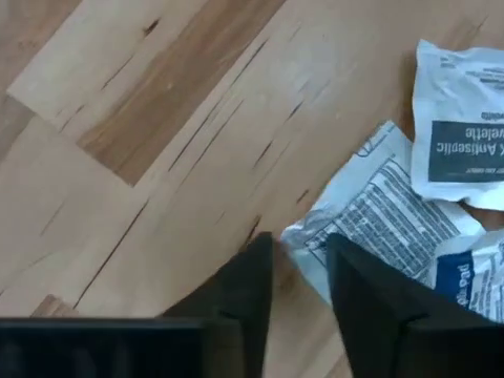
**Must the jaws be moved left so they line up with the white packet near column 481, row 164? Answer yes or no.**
No.

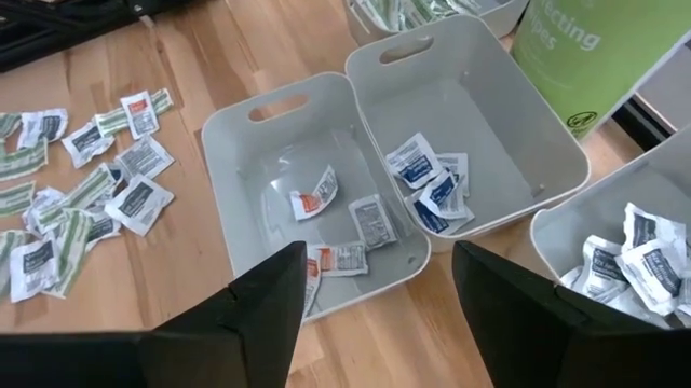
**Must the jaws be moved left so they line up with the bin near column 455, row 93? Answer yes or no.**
No.

